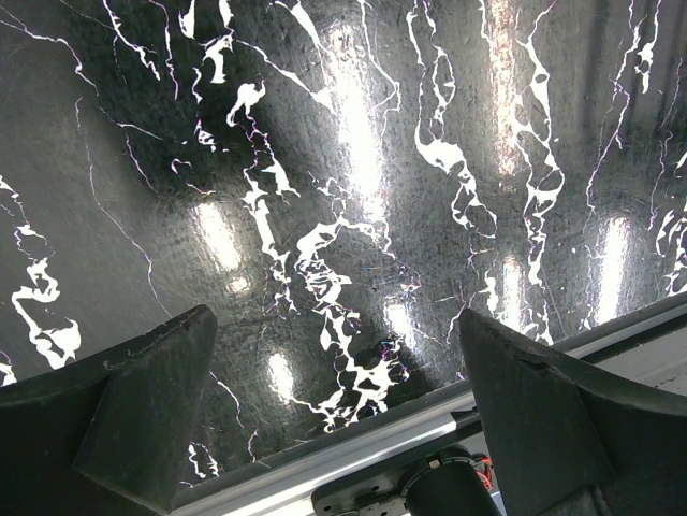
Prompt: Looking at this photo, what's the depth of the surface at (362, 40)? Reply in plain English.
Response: In camera coordinates, the surface at (362, 40) has a depth of 18.5 centimetres.

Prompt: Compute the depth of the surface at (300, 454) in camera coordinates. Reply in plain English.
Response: In camera coordinates, the surface at (300, 454) has a depth of 30.0 centimetres.

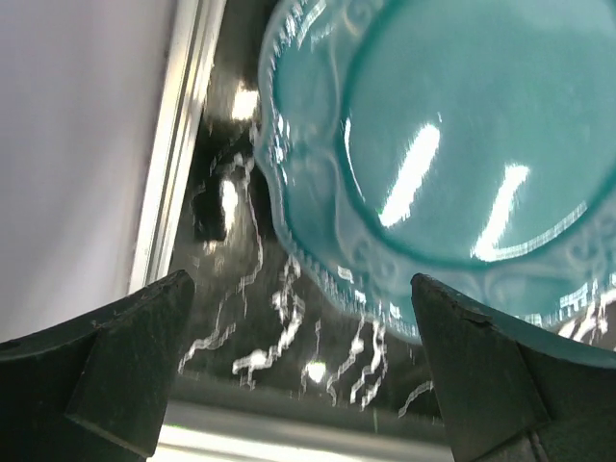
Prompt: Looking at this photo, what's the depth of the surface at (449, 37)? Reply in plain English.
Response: In camera coordinates, the surface at (449, 37) has a depth of 15.4 centimetres.

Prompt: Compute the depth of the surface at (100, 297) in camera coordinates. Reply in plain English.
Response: In camera coordinates, the surface at (100, 297) has a depth of 18.7 centimetres.

